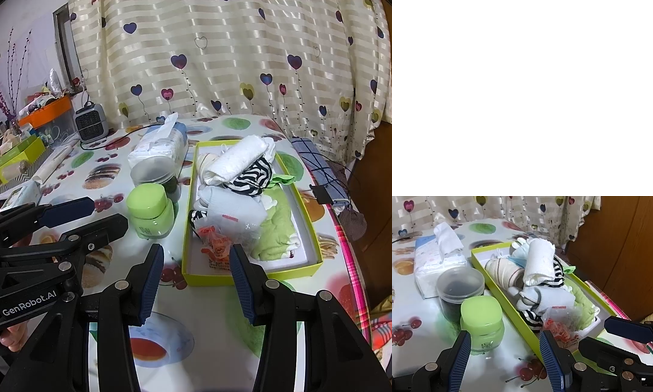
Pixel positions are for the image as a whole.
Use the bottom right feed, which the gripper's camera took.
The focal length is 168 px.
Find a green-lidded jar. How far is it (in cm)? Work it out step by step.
Position in the image: (482, 323)
Edges: (460, 327), (503, 322)
Size in the image = √((503 - 460)² + (327 - 322)²) = 43 px
Real size ≈ 4.9 cm
Depth = focal length × real size / size in the image = 168 × 4.9 / 43 = 19.1 cm
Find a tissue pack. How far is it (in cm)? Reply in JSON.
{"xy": [437, 258], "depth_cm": 24.9}
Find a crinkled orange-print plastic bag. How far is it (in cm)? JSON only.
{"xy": [561, 326], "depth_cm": 21.6}
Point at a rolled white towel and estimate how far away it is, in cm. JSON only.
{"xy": [538, 264], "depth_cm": 22.6}
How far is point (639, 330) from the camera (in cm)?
11.7
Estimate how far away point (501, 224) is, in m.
0.554
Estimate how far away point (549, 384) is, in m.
0.184
